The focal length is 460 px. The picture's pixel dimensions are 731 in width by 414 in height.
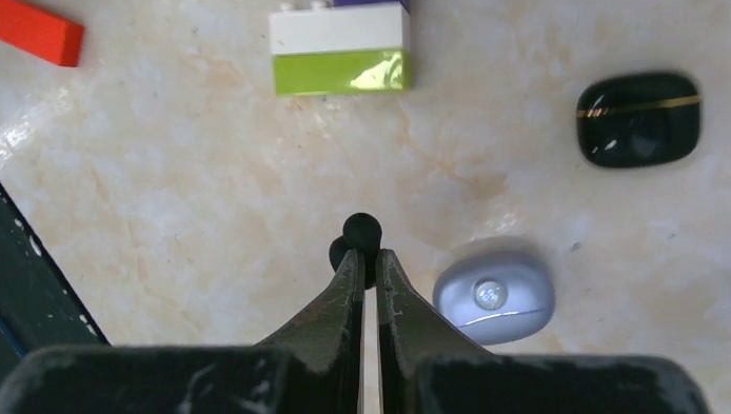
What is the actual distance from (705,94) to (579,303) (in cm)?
12.3

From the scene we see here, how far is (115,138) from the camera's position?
11.21 inches

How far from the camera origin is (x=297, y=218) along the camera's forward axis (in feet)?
0.890

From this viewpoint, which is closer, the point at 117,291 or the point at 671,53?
the point at 671,53

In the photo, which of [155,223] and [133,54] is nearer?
[133,54]

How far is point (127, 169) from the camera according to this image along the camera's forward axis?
28.8 centimetres

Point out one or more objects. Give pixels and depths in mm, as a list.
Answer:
- small black earbud (361, 228): 148 mm
- closed pale purple case (494, 295): 229 mm

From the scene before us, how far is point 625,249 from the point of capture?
0.235 metres

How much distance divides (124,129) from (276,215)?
108mm

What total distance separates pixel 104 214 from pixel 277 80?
16.2 cm

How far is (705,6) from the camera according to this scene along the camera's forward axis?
0.202 meters

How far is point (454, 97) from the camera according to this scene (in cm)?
23.6

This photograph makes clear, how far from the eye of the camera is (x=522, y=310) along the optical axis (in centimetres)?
22.8

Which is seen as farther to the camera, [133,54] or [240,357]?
[133,54]

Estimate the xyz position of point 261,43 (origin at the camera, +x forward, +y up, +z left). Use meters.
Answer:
(0.251, 0.090, 0.057)

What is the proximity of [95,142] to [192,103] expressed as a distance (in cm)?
7.3

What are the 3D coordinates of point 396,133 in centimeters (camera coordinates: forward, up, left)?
(24.7, 4.0, -1.7)

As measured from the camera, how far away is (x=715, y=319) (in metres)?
0.234
